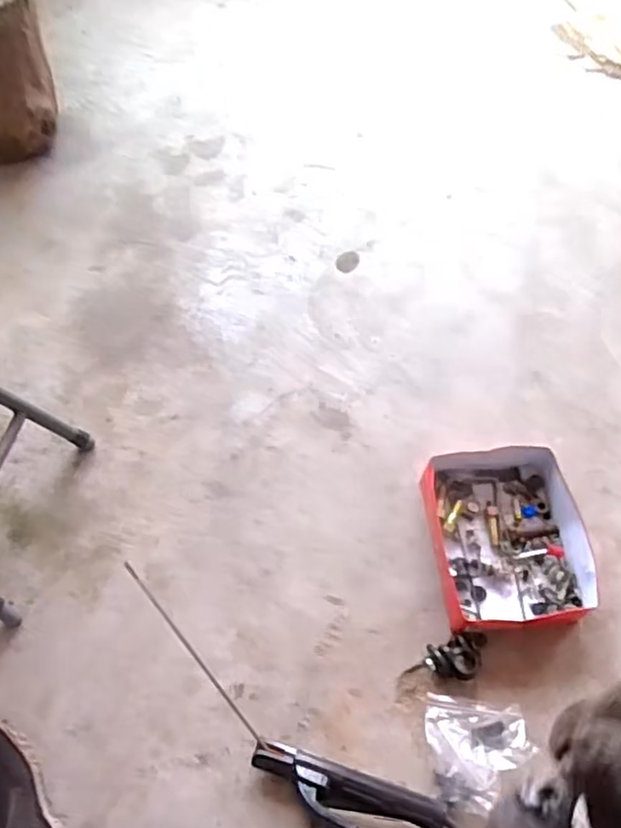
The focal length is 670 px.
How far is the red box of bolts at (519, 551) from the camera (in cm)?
77.5
